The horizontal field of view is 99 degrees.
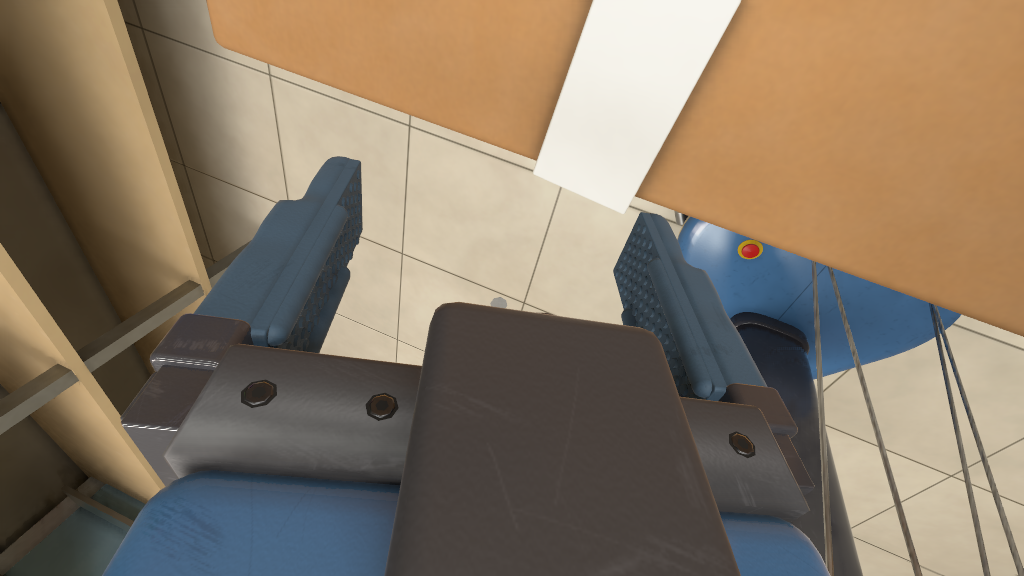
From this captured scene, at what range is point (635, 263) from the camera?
151mm

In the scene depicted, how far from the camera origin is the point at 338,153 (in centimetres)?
148.9

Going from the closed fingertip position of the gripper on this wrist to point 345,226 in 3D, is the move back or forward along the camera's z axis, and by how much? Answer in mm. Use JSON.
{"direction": "back", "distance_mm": 26}

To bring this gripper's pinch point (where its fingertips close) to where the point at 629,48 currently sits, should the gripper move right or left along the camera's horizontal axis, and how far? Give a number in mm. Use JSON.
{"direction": "right", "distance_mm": 79}

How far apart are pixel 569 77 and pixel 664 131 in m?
0.074

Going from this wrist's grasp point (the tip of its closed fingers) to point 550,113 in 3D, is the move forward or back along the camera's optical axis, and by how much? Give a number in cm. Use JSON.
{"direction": "forward", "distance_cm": 17.5}

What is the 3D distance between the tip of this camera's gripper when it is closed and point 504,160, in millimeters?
1197

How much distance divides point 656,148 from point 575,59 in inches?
3.20

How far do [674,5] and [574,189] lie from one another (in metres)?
0.132

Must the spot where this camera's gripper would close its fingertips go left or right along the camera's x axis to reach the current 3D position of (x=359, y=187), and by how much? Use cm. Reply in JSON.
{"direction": "left", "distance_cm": 4.5}

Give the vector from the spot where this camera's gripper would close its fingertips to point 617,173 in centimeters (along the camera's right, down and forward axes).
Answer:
(8.3, -6.1, 16.9)

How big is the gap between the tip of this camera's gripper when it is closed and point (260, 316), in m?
0.088

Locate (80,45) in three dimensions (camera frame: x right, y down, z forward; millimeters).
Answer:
(-1086, -610, 1102)

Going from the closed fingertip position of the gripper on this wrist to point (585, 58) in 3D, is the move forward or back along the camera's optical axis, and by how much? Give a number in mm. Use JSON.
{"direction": "forward", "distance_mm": 132}

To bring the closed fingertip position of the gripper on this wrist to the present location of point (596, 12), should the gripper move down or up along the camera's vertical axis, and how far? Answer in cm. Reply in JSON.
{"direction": "up", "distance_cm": 14.6}

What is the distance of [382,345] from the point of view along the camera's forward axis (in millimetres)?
2055

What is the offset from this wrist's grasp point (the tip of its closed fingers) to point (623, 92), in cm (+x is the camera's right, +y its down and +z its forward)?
(7.9, -10.6, 13.6)

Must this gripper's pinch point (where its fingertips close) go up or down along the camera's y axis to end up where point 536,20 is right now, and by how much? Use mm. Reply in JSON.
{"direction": "up", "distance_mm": 158}

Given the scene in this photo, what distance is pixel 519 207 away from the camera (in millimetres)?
1376

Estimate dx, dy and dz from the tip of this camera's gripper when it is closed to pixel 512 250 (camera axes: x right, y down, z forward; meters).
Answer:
(0.006, -0.103, 1.326)
